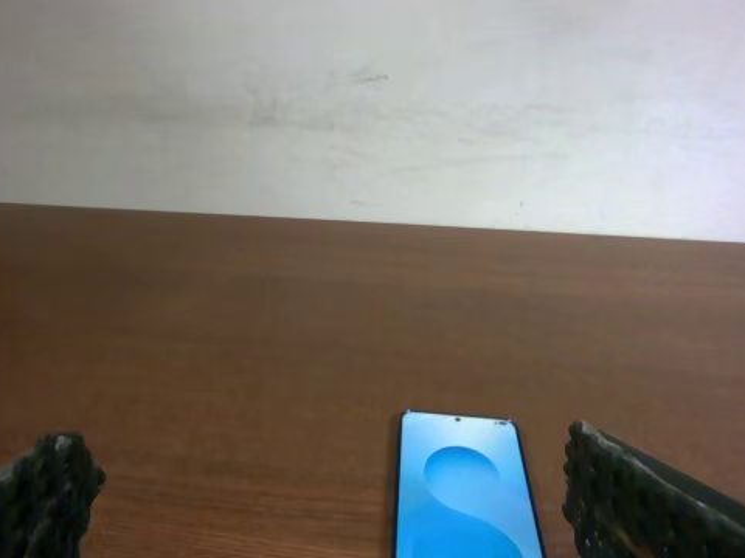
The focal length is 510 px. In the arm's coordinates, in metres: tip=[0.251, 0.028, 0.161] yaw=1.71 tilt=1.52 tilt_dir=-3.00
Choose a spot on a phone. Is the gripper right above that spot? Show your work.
Phone: pixel (466, 516)
Where the gripper would land: below the image
Gap right in the image ≈ 0.073 m
Gap up in the image ≈ 0.107 m
Image right, in the arm's axes = (cos(yaw), sin(yaw)) = (cos(1.71), sin(1.71)) = (-0.139, 0.990)
Image up, in the arm's axes = (-sin(yaw), cos(yaw)) = (-0.990, -0.139)
Move = gap right × image right + gap up × image up = 0.073 × (-0.139, 0.990) + 0.107 × (-0.990, -0.139) = (-0.116, 0.057) m
Goal = tip + move = (0.251, 0.028) + (-0.116, 0.057) = (0.135, 0.085) m
Length of the move = √((-0.116)² + 0.057²) = 0.129 m
Lined up (within 0.02 m)? 0.129 ≥ 0.02, so no
